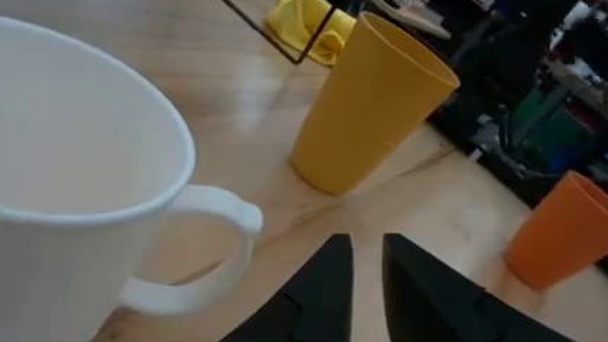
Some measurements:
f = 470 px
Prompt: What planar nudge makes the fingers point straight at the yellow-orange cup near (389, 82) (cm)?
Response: Move 2.9 cm to the right and 1.1 cm up to align with the yellow-orange cup near (389, 82).

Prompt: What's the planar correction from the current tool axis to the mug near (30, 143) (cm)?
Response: 11.4 cm to the left and 1.2 cm up should do it.

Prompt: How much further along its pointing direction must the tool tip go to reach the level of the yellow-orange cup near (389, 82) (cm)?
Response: Approximately 20.5 cm.

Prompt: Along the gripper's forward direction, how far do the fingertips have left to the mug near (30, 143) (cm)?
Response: The mug near (30, 143) is 5.7 cm ahead.

